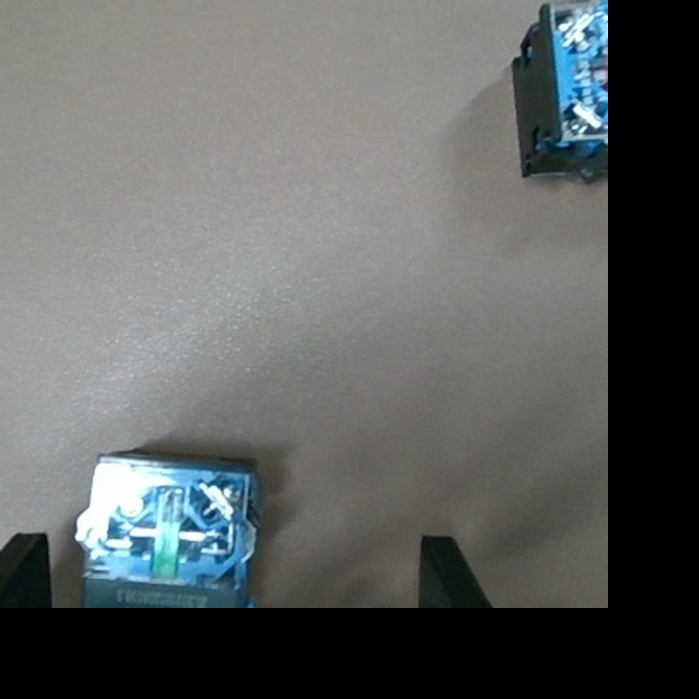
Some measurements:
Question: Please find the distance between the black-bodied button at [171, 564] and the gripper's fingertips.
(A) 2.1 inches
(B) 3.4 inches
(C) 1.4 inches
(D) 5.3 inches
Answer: C

